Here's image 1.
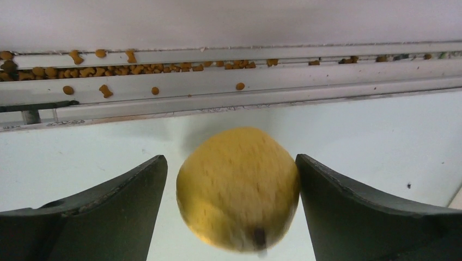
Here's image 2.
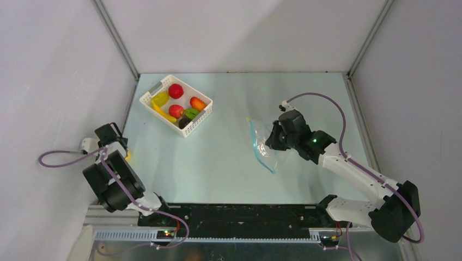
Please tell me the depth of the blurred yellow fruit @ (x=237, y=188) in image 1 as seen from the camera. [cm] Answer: about 11.4 cm
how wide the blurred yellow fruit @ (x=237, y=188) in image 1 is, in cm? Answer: about 6.4 cm
